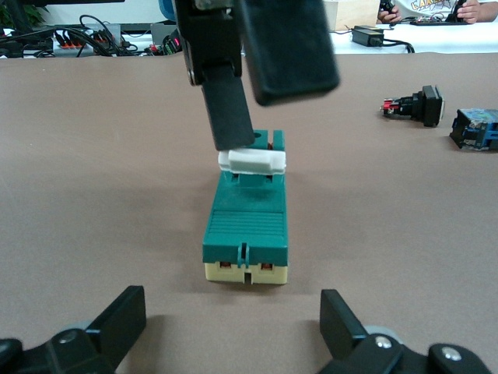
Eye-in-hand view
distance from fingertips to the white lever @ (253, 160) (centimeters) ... 8.0
